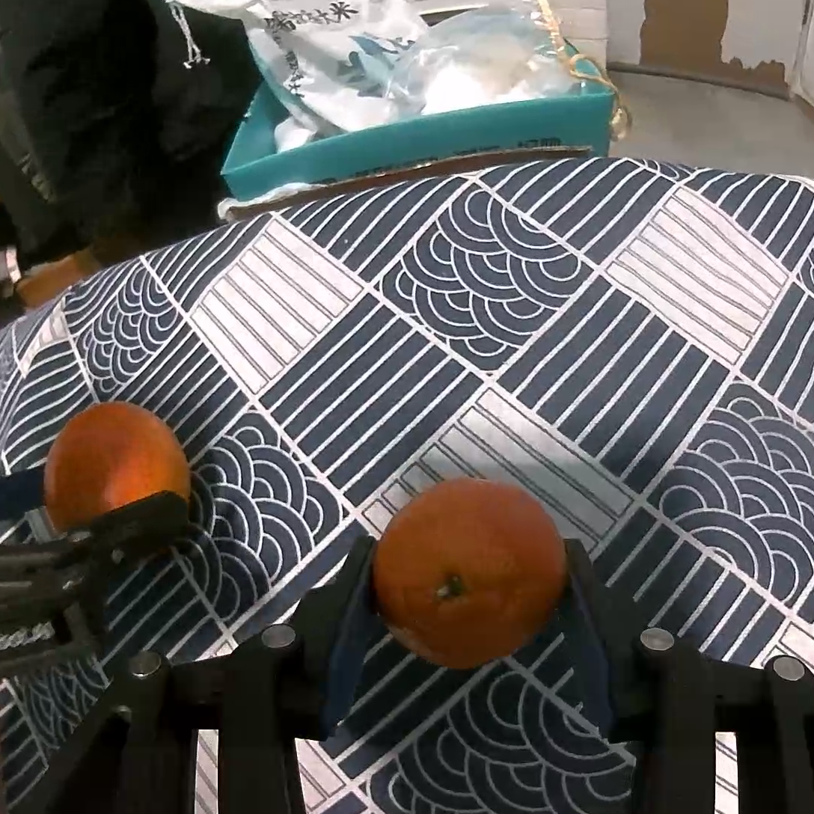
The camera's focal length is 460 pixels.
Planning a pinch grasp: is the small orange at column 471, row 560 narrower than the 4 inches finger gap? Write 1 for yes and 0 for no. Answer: 1
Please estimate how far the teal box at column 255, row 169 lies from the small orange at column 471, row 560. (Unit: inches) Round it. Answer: ~15 inches
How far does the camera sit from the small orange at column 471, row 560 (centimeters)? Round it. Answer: ~9 centimeters
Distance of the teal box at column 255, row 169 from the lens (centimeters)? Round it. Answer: ~32 centimeters
